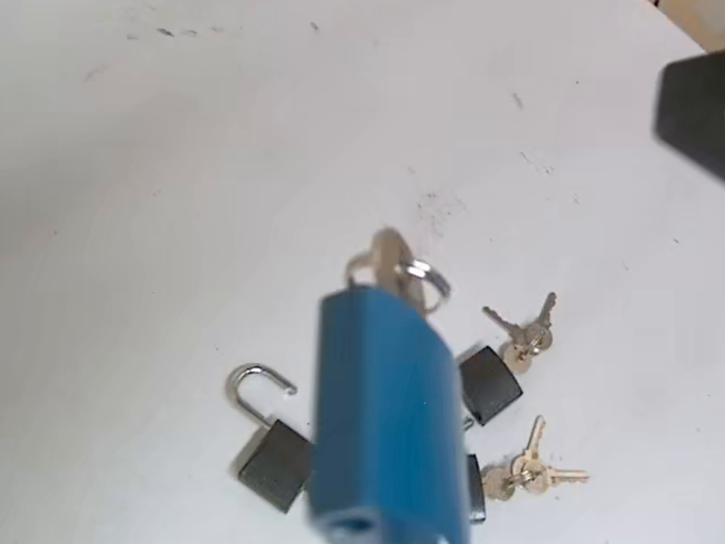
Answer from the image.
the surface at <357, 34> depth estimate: 503 millimetres.
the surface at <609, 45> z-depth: 543 millimetres.
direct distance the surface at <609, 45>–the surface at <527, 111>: 102 millimetres.
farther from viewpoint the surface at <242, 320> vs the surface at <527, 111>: The surface at <527, 111>.
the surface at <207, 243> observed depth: 416 millimetres.
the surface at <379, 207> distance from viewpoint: 444 millimetres.
